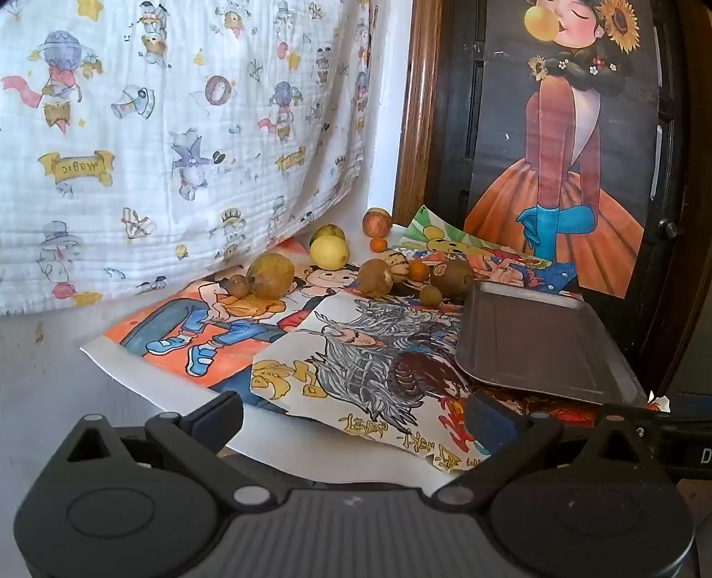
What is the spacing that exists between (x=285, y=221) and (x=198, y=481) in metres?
0.476

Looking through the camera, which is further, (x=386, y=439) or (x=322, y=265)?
(x=322, y=265)

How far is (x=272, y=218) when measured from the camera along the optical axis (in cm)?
46.8

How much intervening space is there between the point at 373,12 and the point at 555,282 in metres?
0.695

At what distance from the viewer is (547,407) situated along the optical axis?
250mm

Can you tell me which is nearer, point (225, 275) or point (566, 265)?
point (225, 275)

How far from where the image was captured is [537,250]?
96.4 cm

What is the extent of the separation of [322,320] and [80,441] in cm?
30.1

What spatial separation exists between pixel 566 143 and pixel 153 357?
43.30 inches

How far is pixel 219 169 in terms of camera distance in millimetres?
347

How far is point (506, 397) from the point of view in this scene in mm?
267

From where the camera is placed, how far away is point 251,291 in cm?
37.4

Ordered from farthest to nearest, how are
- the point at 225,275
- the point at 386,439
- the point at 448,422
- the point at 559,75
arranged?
the point at 559,75 → the point at 225,275 → the point at 448,422 → the point at 386,439

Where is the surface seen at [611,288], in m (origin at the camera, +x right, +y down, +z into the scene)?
(0.823, -0.015, 0.898)

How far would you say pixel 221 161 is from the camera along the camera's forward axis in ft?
1.132

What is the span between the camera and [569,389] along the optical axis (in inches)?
10.52

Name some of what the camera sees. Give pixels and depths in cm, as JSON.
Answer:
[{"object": "empty grey metal tray", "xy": [538, 341], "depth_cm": 36.6}, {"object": "big brown-yellow fruit", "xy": [270, 276], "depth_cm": 37.2}, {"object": "yellow lemon", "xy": [329, 251], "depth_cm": 50.8}, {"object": "cartoon-print white cloth", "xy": [164, 126], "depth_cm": 26.5}, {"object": "kiwi", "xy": [452, 277], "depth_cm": 45.4}, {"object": "reddish apple", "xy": [377, 222], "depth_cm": 76.7}]

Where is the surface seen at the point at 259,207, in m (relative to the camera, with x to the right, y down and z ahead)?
(-0.125, -0.107, 0.433)
